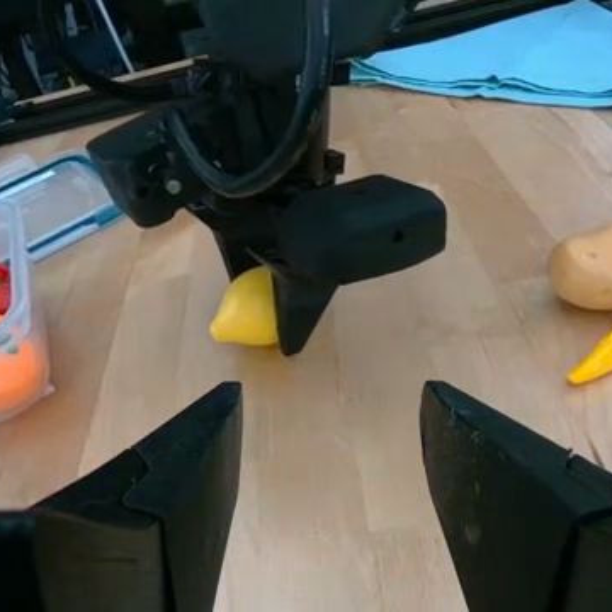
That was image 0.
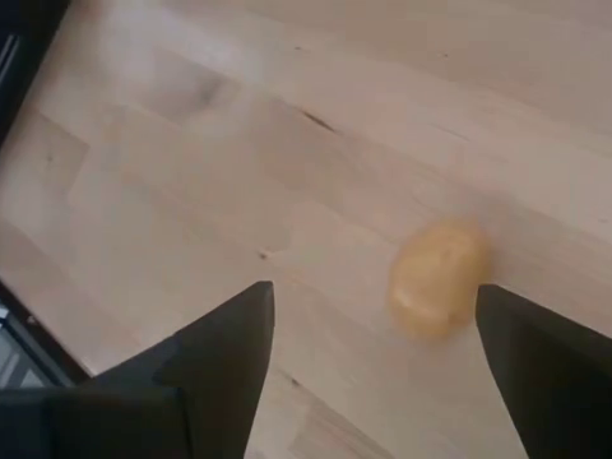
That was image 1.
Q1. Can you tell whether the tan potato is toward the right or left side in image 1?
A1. Right.

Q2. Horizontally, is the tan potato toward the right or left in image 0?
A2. Right.

